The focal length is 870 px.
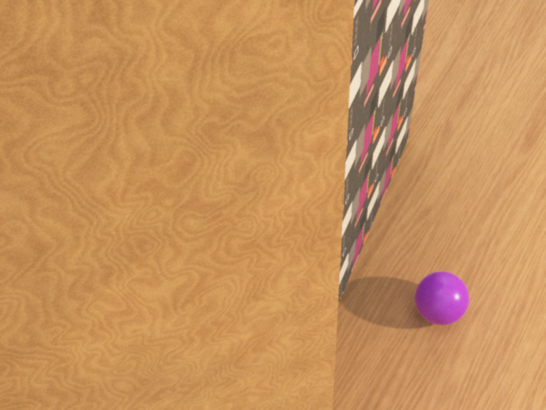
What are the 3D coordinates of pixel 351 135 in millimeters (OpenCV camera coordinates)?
(45, -40, 505)

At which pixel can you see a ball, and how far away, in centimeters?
(441, 298), 63.0 centimeters

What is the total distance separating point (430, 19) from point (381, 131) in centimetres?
27.0

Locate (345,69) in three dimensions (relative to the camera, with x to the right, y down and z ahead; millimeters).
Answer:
(22, -41, 263)

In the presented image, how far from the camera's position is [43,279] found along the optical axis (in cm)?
27.4

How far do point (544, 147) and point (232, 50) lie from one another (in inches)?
22.31

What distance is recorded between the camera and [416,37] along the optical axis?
618 millimetres

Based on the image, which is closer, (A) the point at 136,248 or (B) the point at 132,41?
(B) the point at 132,41

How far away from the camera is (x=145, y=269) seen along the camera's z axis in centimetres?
29.8

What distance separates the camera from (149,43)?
217mm

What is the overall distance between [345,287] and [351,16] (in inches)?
17.69

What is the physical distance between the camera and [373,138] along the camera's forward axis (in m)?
0.582

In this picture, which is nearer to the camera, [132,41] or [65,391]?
[132,41]

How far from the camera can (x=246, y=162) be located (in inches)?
10.91

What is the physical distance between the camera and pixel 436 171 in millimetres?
736

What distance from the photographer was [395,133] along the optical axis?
67.1 cm

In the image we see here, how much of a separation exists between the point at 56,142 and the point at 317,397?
0.294m
